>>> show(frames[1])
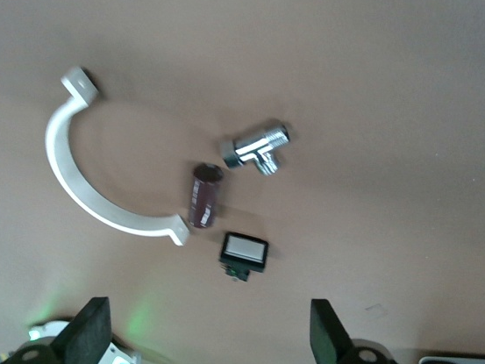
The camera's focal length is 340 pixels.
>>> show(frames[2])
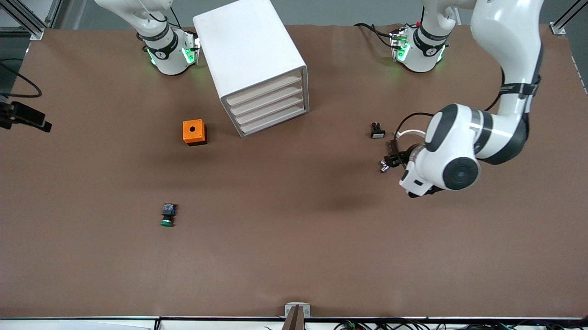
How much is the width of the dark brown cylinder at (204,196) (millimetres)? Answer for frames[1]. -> Around 23mm.
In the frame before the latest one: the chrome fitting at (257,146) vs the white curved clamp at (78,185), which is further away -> The white curved clamp.
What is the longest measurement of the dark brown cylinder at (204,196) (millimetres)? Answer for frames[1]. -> Around 66mm.
